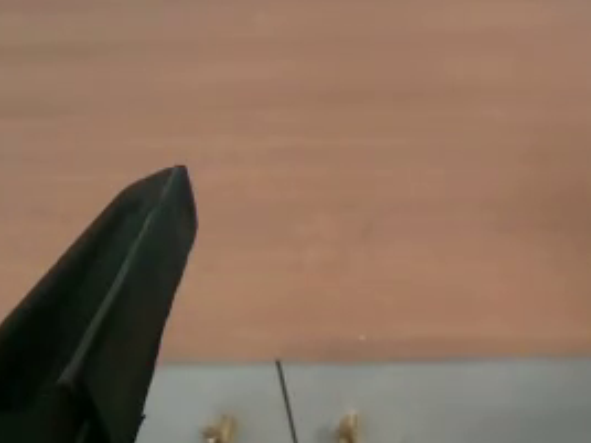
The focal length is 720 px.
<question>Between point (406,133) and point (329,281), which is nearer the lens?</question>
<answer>point (329,281)</answer>
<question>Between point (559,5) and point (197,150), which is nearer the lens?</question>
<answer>point (197,150)</answer>
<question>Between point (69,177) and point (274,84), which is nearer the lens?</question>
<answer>point (69,177)</answer>
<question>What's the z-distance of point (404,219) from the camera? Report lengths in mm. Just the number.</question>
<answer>469</answer>
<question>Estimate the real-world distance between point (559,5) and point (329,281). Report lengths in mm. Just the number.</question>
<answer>480</answer>
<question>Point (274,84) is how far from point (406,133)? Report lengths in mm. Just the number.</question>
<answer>143</answer>
